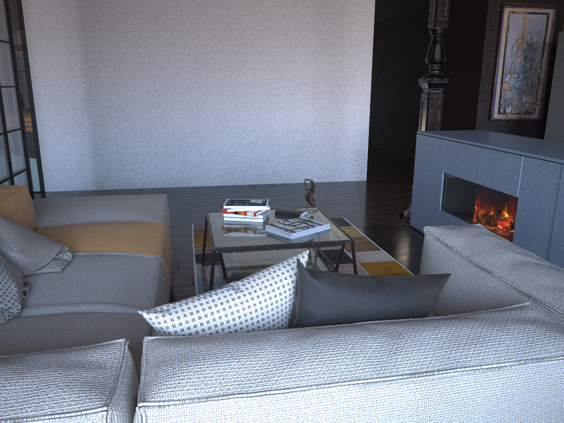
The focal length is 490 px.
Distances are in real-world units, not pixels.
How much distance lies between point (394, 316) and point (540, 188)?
73.4 inches

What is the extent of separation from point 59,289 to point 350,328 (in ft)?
4.30

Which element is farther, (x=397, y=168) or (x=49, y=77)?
(x=397, y=168)

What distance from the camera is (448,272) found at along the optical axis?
1.76 metres

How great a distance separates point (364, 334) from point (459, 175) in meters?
2.68

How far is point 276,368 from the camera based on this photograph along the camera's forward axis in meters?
1.01

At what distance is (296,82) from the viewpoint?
593 cm

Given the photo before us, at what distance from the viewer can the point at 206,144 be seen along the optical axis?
5917 millimetres

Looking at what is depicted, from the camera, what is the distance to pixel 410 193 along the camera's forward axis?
18.6 feet

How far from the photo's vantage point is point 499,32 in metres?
6.23

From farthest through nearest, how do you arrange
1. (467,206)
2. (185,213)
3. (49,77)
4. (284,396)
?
(49,77), (185,213), (467,206), (284,396)

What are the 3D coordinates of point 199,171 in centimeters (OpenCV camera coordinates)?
(-102, -53, 598)

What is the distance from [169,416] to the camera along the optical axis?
0.91 metres

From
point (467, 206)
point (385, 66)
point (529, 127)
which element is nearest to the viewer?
point (467, 206)

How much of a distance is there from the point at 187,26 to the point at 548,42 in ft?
15.2

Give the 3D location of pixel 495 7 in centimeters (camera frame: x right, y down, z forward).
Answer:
(271, -261, 618)

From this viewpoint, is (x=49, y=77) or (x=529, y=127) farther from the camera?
(x=529, y=127)

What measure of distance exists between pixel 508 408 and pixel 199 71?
208 inches

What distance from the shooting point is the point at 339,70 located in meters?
6.00

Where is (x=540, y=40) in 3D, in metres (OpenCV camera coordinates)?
(3.35, -2.26, 6.35)

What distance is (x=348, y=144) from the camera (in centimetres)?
626

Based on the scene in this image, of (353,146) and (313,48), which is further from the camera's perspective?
(353,146)

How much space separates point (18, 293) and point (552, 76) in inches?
274
